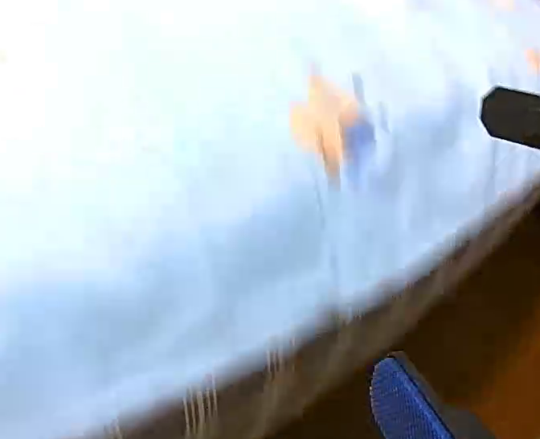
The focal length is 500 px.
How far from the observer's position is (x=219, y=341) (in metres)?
0.17

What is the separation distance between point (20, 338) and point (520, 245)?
3.581 ft

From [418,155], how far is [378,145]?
28 millimetres

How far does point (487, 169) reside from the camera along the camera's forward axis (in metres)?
0.28

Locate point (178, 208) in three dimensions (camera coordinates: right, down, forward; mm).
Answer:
(-32, -4, 170)

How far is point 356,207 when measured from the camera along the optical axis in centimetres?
21.1

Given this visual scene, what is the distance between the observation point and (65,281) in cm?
14.4

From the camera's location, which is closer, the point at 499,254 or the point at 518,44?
the point at 518,44

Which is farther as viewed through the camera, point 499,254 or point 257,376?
point 499,254

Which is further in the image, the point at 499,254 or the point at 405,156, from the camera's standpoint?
the point at 499,254

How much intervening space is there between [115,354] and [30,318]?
0.098 feet

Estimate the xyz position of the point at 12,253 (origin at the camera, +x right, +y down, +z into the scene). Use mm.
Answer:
(-80, 11, 140)

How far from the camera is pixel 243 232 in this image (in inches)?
7.02

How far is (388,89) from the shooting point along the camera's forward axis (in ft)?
0.83

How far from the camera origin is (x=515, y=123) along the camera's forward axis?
16.1 centimetres

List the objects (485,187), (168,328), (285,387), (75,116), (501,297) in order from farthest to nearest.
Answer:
(501,297), (485,187), (285,387), (75,116), (168,328)

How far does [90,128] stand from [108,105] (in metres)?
0.02

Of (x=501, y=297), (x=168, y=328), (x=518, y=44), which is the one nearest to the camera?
(x=168, y=328)

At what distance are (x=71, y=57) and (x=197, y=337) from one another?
14.4cm

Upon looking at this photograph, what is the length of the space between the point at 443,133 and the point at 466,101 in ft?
0.14

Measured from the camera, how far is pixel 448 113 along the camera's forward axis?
0.27 m

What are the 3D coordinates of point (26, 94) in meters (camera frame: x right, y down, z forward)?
(-0.101, -0.054, 0.187)

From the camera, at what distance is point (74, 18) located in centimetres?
23.9
